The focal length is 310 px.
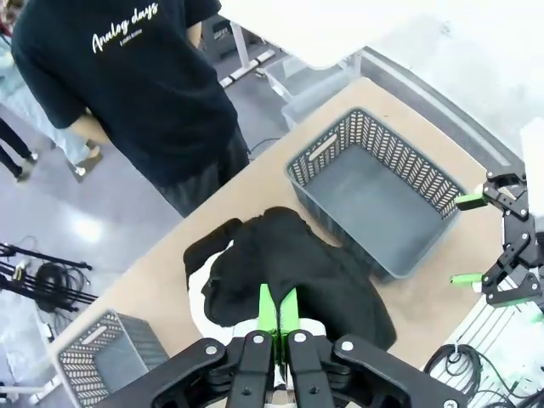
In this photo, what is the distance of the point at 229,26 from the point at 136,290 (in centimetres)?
221.9

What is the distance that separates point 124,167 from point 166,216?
540 millimetres

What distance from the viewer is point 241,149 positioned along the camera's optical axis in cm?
100.0

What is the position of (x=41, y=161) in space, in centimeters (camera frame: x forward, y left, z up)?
(218.1, 204.8, 39.4)

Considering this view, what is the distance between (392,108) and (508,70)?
3.582 feet

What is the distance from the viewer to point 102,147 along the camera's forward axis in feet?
6.712

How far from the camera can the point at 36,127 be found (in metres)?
1.484

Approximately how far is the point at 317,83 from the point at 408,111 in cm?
115.3

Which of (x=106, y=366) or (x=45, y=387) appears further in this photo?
(x=45, y=387)

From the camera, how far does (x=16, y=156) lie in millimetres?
2320

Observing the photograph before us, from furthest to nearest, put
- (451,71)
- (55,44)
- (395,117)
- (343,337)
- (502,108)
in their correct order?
(451,71)
(502,108)
(395,117)
(55,44)
(343,337)

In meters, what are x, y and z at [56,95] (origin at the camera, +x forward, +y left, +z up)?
(0.501, 0.447, 0.229)

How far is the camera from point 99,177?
1.947 metres

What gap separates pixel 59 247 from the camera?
1.793 m

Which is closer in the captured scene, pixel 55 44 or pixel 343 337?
pixel 343 337

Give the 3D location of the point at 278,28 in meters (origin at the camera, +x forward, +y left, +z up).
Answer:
(0.952, -0.026, 0.617)

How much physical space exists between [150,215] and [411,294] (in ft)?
5.131

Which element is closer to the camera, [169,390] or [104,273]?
[169,390]

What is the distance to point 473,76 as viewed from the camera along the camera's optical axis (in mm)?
1379

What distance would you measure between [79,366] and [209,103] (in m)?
0.721

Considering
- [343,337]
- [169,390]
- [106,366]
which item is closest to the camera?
[169,390]

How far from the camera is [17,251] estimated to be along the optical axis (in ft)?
3.596

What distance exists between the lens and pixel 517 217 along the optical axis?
23.0cm
